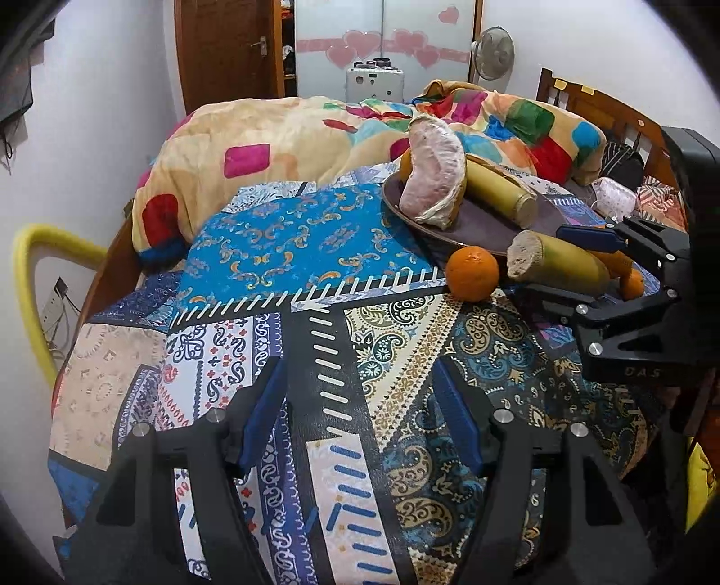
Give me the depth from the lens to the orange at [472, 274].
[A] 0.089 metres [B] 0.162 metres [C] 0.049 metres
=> B
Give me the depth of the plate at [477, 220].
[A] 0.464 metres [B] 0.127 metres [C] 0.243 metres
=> C
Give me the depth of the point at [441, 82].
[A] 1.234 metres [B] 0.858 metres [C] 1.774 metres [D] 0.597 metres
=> B
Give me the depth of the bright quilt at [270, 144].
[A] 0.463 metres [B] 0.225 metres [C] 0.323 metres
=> A
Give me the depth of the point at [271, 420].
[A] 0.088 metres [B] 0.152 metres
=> A
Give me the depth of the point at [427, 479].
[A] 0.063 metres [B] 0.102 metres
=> B
